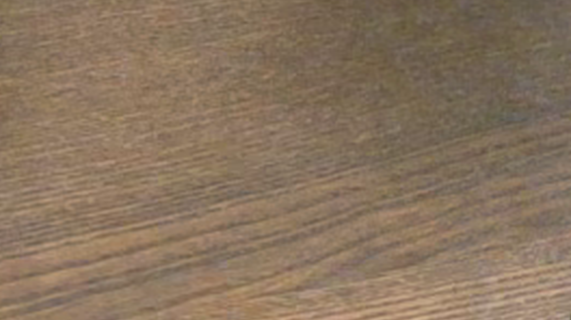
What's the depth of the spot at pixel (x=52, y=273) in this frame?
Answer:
Approx. 0.241 meters.
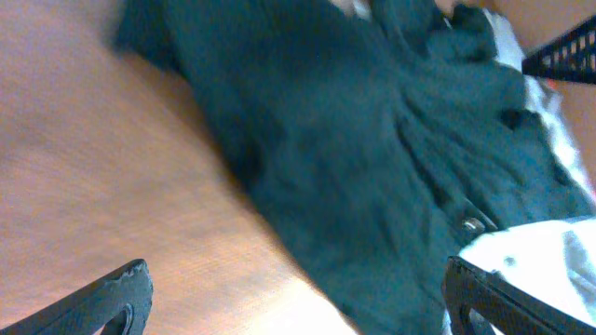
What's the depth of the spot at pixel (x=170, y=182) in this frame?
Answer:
Approx. 0.223 meters.
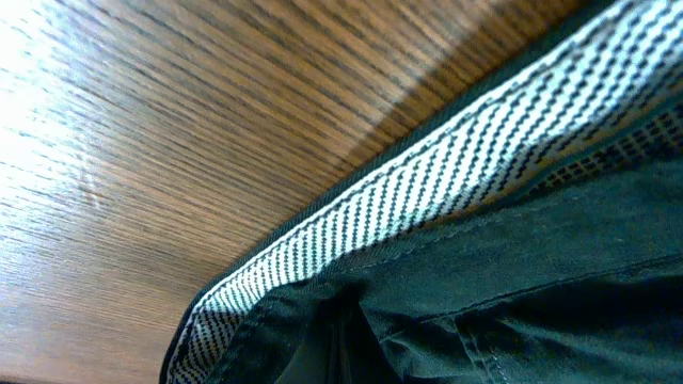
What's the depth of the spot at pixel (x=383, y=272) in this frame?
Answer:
Approx. 0.088 meters.
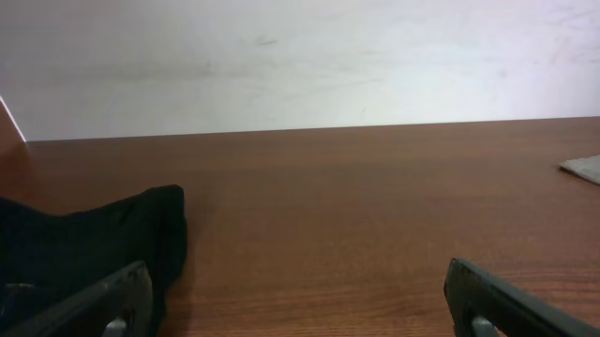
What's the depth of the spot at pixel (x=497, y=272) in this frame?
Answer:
Approx. 0.299 meters.
